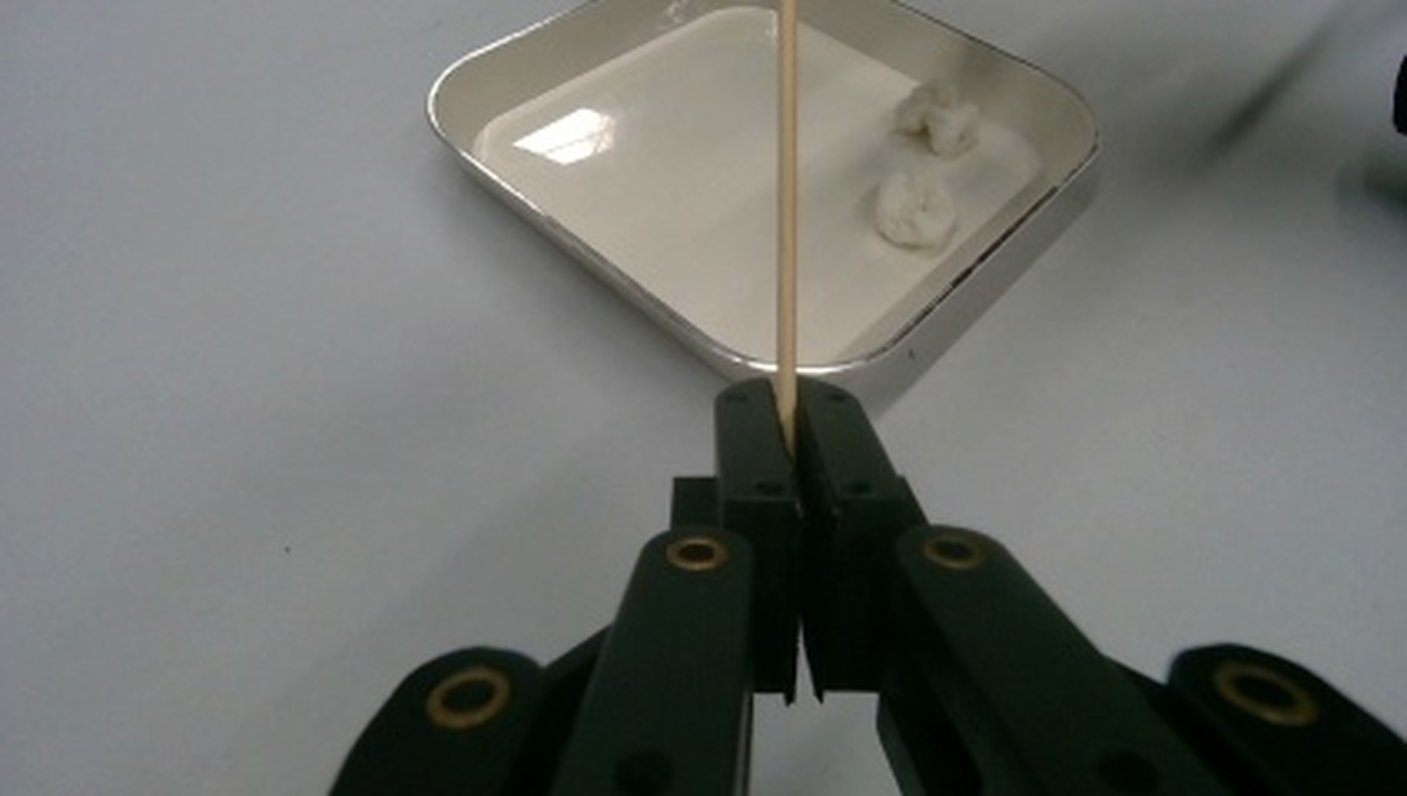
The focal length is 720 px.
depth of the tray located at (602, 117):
22.2 centimeters.
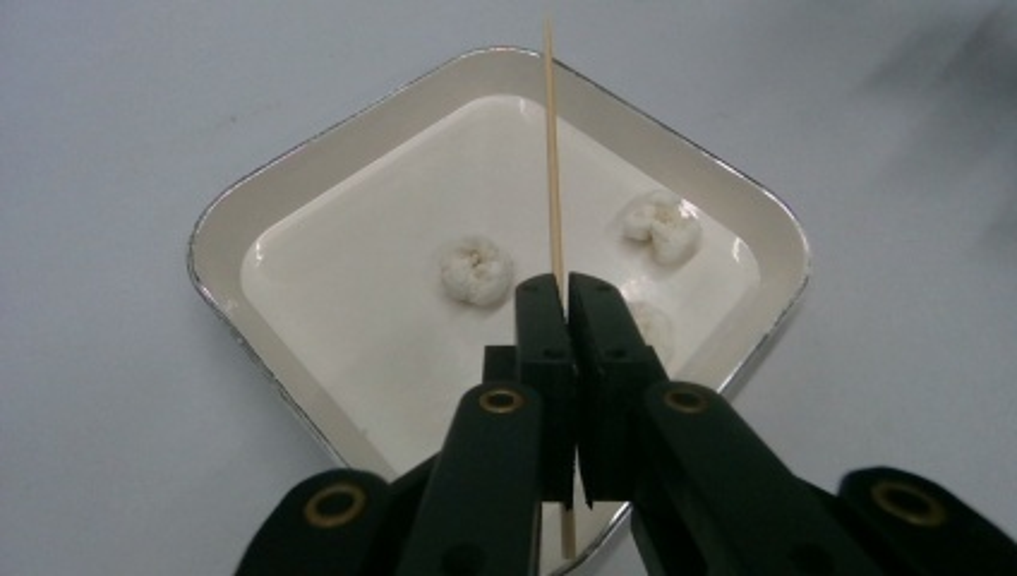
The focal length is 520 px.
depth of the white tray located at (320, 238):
17.7 centimeters.
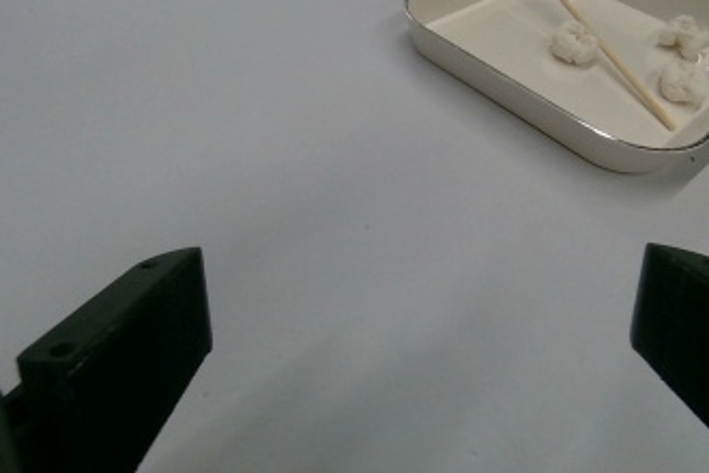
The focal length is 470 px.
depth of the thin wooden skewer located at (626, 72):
22.5 centimeters.
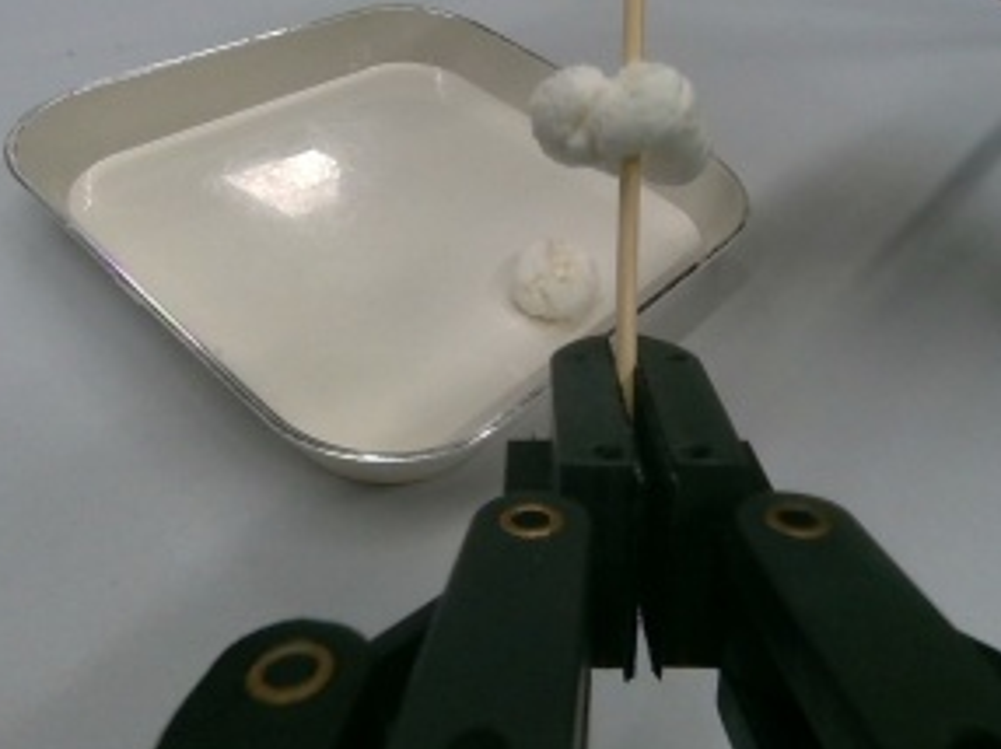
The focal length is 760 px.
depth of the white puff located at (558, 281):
19.0 centimeters.
